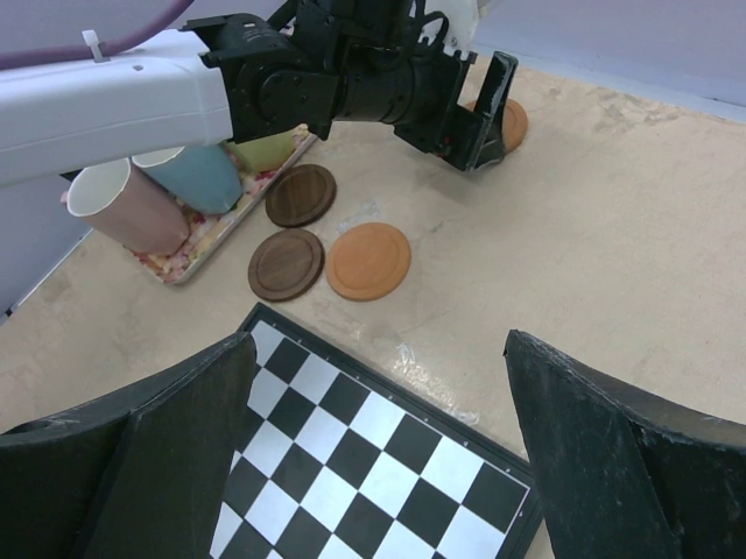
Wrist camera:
1. For someone facing the lens head-on, which arm, left or right, would have to reach across their body to touch the light blue cup?
left
2. Which way, left or right, is the correct direction to pan the camera to centre the light blue cup?
left
